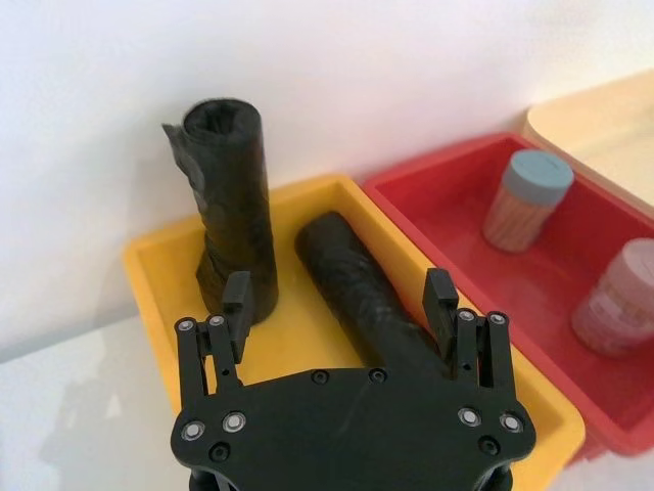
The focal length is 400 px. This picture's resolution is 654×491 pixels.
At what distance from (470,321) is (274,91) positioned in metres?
0.191

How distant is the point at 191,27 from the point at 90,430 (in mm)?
252

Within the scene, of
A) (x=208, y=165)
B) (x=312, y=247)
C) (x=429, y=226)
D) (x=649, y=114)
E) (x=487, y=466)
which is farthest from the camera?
(x=649, y=114)

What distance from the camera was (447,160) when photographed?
36.2cm

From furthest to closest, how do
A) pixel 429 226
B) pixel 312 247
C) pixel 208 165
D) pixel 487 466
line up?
pixel 429 226 > pixel 312 247 > pixel 208 165 > pixel 487 466

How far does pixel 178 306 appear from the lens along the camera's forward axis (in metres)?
0.298

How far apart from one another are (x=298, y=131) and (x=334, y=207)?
7.6cm

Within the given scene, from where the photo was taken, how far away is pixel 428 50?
0.307 m

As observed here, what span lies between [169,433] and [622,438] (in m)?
0.257

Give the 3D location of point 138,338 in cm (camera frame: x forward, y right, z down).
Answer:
(30.7, -14.4, 7.0)

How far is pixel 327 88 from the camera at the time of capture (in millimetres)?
280

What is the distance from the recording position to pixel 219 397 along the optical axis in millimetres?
124

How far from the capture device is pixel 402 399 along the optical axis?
11.7 cm

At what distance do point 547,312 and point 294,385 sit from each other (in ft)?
0.937

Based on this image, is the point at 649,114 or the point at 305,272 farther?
the point at 649,114

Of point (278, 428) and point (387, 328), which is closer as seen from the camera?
point (278, 428)

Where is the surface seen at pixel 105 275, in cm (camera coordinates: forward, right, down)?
(28.9, -15.9, 2.1)

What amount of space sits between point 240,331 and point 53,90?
15.4 centimetres

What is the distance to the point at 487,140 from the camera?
0.389m

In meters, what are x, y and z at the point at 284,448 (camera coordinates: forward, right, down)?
(0.106, -0.011, 0.053)

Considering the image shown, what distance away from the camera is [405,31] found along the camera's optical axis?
28.5cm

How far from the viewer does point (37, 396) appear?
0.268m
